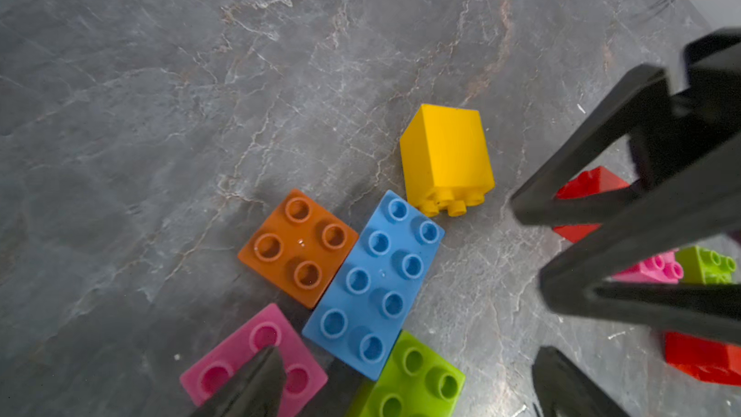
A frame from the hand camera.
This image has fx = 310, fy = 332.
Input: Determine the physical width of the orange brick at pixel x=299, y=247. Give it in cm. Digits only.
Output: 3.1
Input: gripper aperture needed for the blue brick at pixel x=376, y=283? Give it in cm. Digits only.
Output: 3.1
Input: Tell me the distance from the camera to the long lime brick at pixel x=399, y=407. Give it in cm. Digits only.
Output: 10.9
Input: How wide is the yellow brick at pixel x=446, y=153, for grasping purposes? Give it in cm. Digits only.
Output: 4.2
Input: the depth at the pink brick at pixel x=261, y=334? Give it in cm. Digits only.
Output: 10.2
